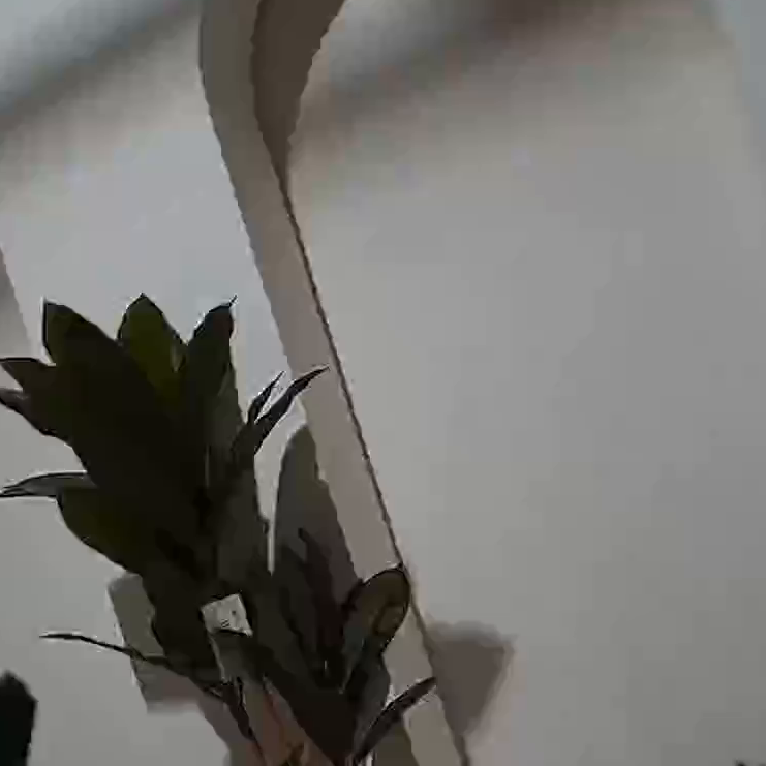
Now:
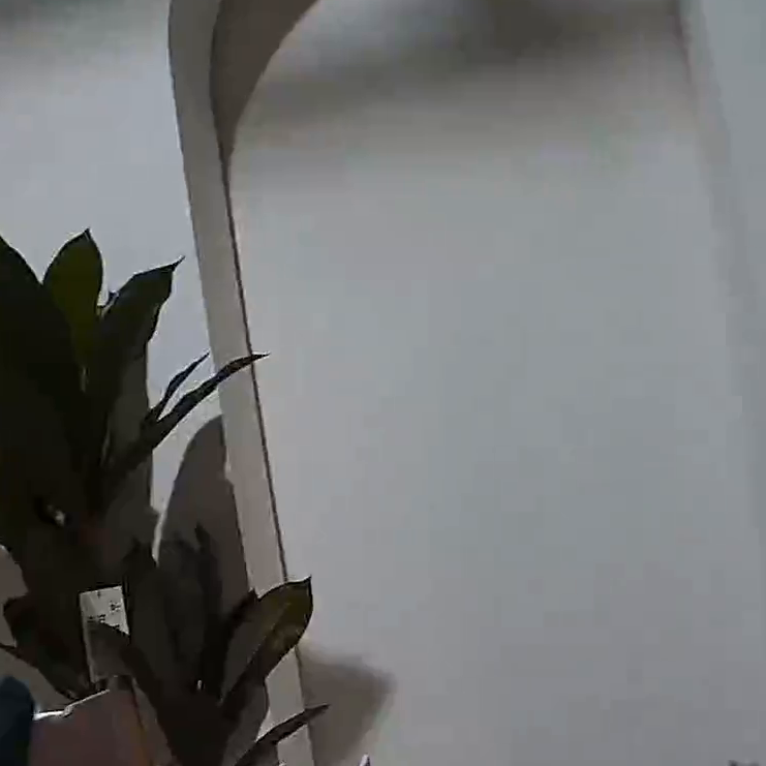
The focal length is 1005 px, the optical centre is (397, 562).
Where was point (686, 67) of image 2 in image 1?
out of view
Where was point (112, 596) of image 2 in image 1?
[231, 604]
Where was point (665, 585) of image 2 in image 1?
[758, 518]
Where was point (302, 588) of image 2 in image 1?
[397, 573]
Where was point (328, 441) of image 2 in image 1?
[417, 426]
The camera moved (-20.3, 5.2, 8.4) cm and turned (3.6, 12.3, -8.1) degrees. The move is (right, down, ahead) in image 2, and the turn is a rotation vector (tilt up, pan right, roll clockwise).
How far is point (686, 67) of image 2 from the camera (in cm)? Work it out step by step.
Match in image 1: out of view, so can't triangulate
Depth by eye: about 155.1 cm
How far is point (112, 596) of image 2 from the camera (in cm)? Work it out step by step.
Match in image 1: (231, 604)
Lens distortion: small
With the camera's turn undone = (231, 604) rotated by (-3.6, -12.3, 8.1) degrees = (-12, 631)
Shift in x = -12 - 112 = -124 px
Pixels from centre = -12 - 397 = -409 px
Depth = (focal length * move right - pixels from centre * move ahead) / shift = (1005 * (-20.3) - (-409) * 8.4) / (-124) = (-20401.5 - (-3435.6)) / (-124) = -16965.9 / (-124) = 136.8 cm
